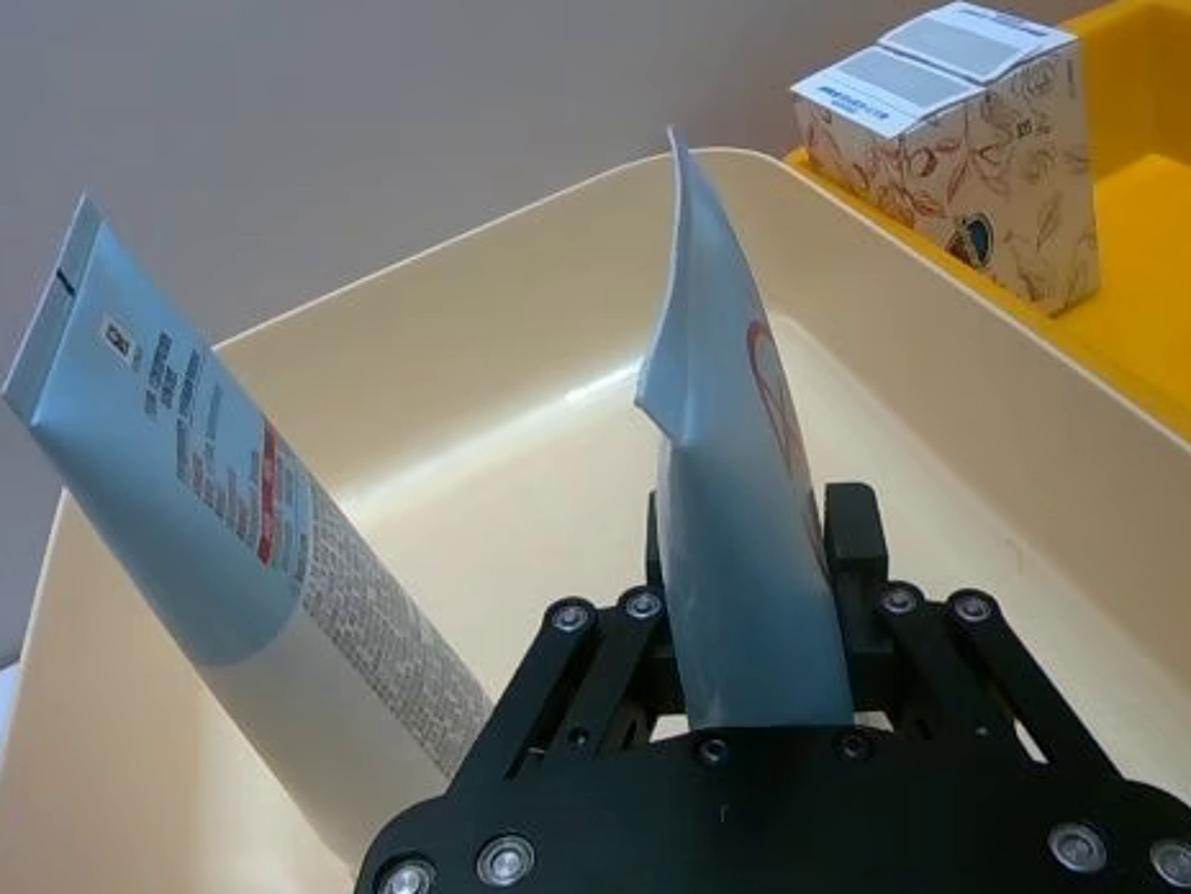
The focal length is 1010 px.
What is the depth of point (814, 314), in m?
0.366
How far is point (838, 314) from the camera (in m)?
0.346
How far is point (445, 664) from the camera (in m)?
0.232
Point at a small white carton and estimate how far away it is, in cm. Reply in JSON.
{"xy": [948, 124], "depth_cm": 29.7}
